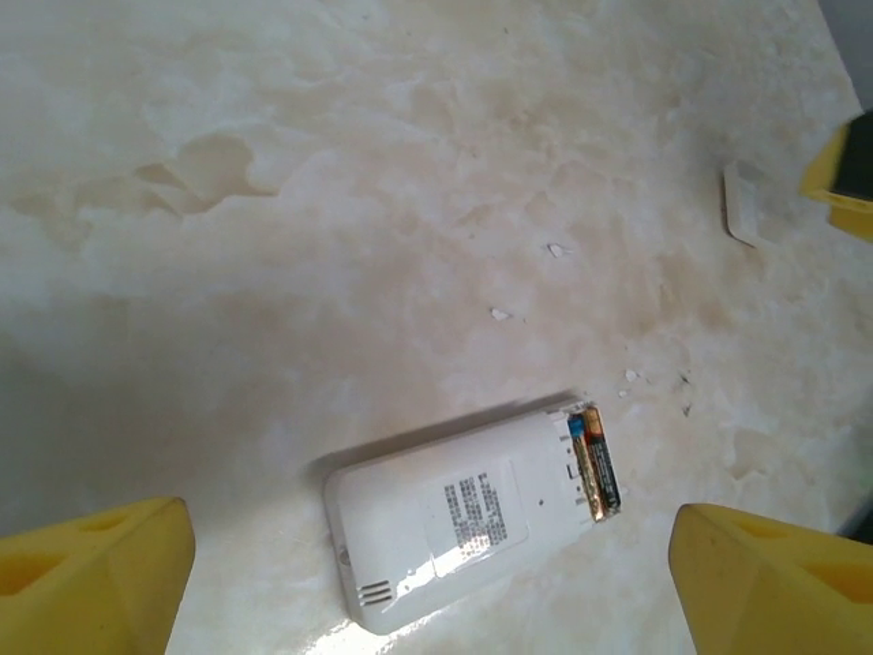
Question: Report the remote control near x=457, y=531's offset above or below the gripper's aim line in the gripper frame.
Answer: Go 7.1 centimeters down.

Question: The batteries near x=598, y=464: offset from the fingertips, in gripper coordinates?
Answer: Shift 7.0 centimeters right, 7.8 centimeters down and 11.0 centimeters forward.

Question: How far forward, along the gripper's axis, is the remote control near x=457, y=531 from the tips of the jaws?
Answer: About 6.7 centimeters.

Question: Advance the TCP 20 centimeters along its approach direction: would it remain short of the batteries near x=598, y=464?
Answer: No

